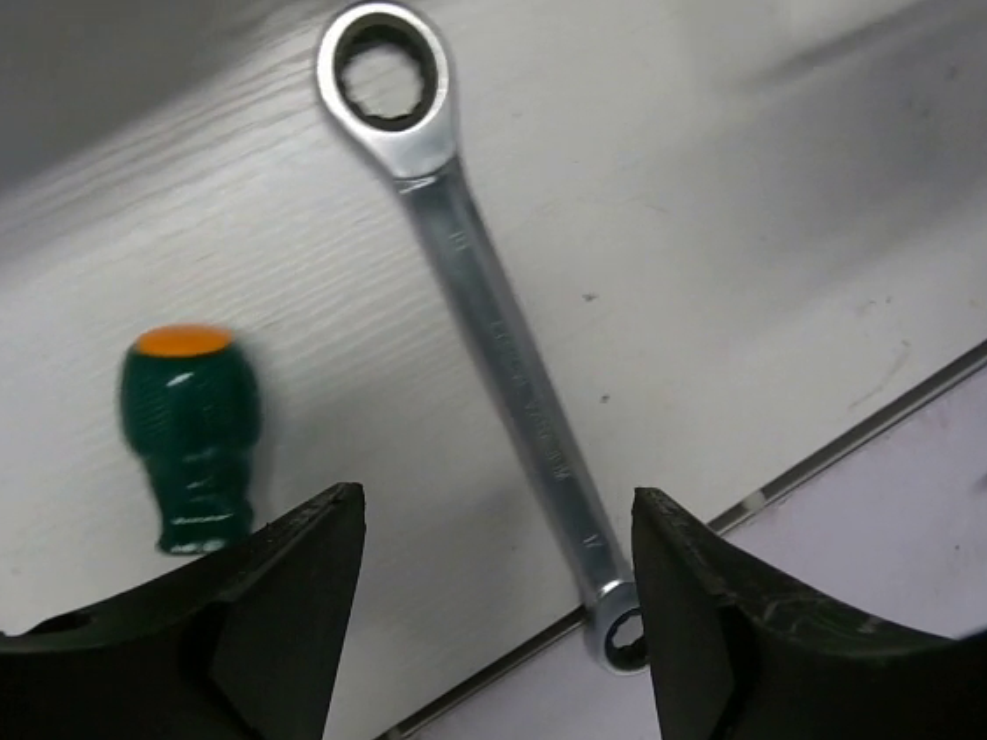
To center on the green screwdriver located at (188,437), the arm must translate left.
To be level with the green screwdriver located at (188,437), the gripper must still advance 2.3 cm.
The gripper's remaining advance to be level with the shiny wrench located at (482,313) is 7.8 cm.
